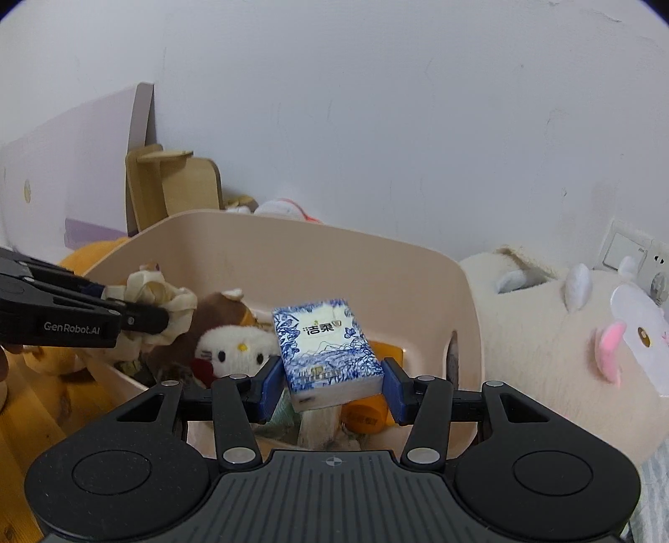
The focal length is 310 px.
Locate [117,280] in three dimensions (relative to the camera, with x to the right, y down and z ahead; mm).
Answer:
(-197, -12, 236)

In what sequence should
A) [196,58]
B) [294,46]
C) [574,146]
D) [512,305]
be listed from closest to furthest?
[512,305] → [574,146] → [294,46] → [196,58]

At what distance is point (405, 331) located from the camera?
302 mm

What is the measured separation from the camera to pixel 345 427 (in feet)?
0.723

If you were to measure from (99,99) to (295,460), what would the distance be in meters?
0.764

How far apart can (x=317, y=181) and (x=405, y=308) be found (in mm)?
246

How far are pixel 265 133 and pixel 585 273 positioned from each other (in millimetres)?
442

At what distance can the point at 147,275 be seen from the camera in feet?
0.600

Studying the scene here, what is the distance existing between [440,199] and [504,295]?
0.641ft

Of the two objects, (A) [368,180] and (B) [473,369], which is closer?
(B) [473,369]

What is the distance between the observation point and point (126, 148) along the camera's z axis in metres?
0.435

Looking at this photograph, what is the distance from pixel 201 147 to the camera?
1.531ft

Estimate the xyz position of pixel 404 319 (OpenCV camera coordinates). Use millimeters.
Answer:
(70, 25, 297)

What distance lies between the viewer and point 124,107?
412 mm

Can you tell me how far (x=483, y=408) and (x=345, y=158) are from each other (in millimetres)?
391

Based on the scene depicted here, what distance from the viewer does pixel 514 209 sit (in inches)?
13.83

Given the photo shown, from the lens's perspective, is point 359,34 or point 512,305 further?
point 359,34

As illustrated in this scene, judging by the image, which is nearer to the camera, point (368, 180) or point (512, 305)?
point (512, 305)

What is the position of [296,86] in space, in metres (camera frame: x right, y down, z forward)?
(-0.051, -0.288, 0.365)

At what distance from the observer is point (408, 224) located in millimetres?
422

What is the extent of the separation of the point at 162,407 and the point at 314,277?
0.804 ft

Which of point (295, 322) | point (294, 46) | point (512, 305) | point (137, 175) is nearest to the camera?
point (295, 322)

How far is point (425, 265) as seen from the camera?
0.264m
